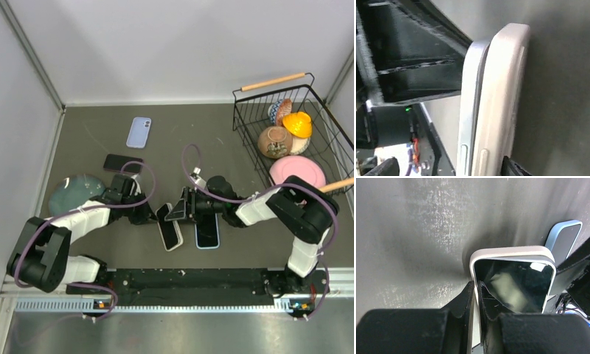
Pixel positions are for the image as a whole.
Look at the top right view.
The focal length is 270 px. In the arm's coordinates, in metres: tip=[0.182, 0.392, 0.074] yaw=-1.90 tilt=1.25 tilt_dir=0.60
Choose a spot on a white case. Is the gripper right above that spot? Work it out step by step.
White case: at (502, 110)
Where the gripper would land: (539, 149)
Gap right in the picture: about 0.029 m (as if seen from straight overhead; perspective puts the point's pixel left of the landing spot)
Gap up in the picture: about 0.034 m
Picture right, in the arm's axes = (cos(yaw), sin(yaw)) = (cos(-1.90), sin(-1.90)) = (-0.323, -0.946)
Picture up, in the arm's axes = (-sin(yaw), cos(yaw)) = (0.946, -0.323)
Move = gap right * picture right + gap up * picture up = 0.029 * (-0.323, -0.946) + 0.034 * (0.946, -0.323) = (0.023, -0.038) m
New position = tip + move = (0.182, 0.392) + (0.023, -0.038) = (0.205, 0.354) m
Length of the move = sqrt(0.023^2 + (-0.038)^2) = 0.044 m
Lined up (within 0.02 m)? 0.044 >= 0.02, so no
